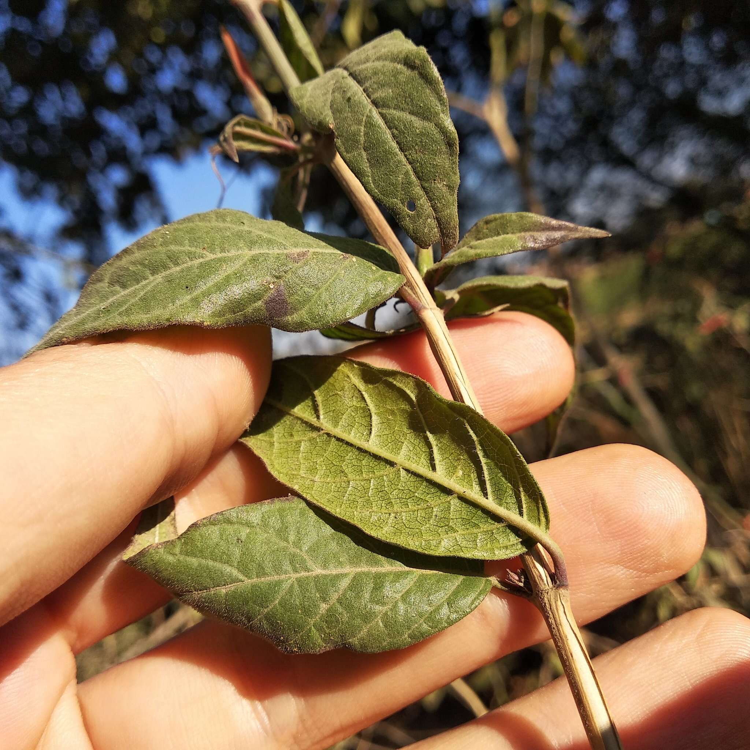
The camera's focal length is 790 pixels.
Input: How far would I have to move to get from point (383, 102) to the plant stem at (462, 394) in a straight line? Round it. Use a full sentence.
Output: The distance from point (383, 102) to the plant stem at (462, 394) is 4 cm.
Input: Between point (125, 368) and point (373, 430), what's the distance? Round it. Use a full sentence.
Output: Point (125, 368) and point (373, 430) are 3 cm apart.
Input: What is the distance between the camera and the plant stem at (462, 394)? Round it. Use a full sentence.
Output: The plant stem at (462, 394) appears at a camera distance of 11 cm.
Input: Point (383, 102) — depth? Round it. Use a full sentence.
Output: The depth at point (383, 102) is 10 cm.
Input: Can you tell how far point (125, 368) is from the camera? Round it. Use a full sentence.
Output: Seen from the camera, point (125, 368) lies at a depth of 10 cm.
